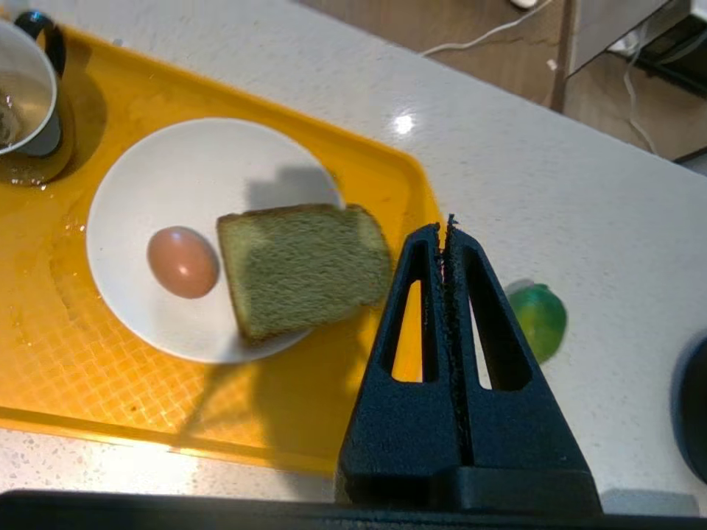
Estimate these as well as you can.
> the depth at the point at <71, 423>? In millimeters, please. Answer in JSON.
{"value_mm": 359}
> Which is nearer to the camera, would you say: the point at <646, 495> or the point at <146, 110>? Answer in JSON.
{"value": "point at <146, 110>"}
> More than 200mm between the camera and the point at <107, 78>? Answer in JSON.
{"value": true}
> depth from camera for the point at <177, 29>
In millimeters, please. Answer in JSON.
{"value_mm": 428}
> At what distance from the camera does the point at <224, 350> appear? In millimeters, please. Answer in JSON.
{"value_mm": 385}
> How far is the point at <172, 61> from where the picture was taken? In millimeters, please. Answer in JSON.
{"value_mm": 421}
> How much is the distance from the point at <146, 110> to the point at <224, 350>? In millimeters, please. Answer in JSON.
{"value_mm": 209}
